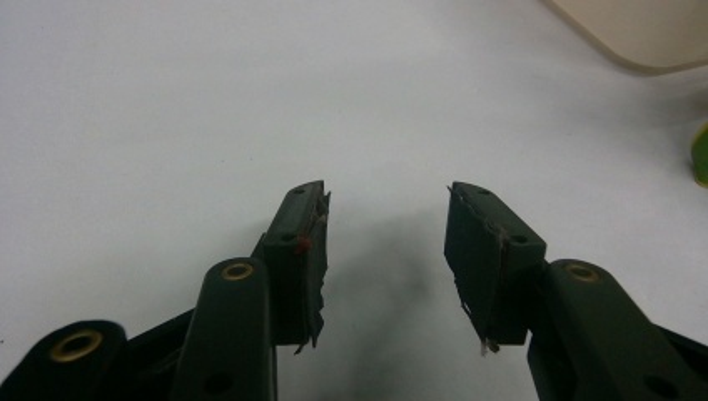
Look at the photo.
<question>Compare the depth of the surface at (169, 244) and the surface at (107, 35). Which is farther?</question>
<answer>The surface at (107, 35) is the farther one.</answer>
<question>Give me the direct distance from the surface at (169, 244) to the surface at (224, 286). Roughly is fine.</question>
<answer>That's roughly 3 in.</answer>
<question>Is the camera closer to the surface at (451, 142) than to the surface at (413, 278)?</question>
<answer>no</answer>
